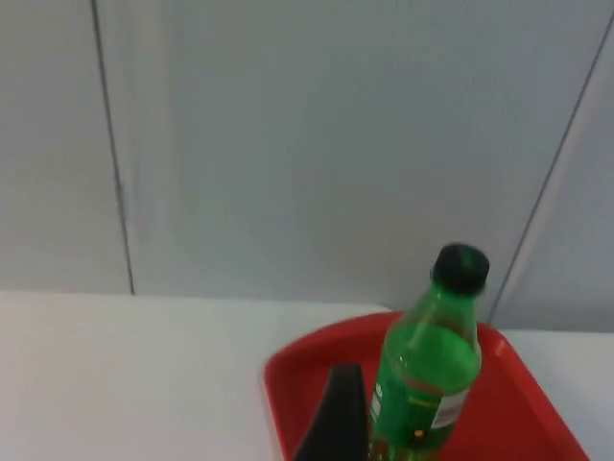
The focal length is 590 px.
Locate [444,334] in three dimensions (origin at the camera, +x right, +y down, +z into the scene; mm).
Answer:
(78, 55, 347)

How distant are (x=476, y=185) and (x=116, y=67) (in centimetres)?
32.1

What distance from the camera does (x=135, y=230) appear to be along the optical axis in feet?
1.770

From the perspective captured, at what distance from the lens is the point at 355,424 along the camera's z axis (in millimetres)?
92

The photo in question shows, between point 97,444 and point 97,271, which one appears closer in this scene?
point 97,444

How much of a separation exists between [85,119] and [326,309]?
11.73 inches

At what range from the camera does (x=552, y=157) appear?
1.725ft

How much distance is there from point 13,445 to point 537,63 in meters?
0.508

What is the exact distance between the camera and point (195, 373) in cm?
53.9

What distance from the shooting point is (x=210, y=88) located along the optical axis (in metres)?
0.454

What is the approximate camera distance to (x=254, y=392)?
0.530m

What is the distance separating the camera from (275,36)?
43.1 cm

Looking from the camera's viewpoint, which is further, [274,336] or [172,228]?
[274,336]

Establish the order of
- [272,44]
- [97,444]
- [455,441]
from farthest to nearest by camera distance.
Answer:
[455,441] → [97,444] → [272,44]

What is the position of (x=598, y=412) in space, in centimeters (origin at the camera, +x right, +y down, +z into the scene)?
(27.4, 16.3, 56.6)

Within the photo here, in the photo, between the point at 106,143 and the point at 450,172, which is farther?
the point at 450,172

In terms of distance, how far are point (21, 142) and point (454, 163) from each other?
0.360 meters

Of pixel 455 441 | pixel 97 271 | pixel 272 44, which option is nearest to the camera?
pixel 272 44

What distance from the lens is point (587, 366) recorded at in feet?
2.005

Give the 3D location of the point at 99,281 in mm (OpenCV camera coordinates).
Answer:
(-207, 39, 578)

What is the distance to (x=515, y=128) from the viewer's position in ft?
1.646

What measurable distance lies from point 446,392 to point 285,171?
0.787ft

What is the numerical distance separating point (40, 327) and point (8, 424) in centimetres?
10.1
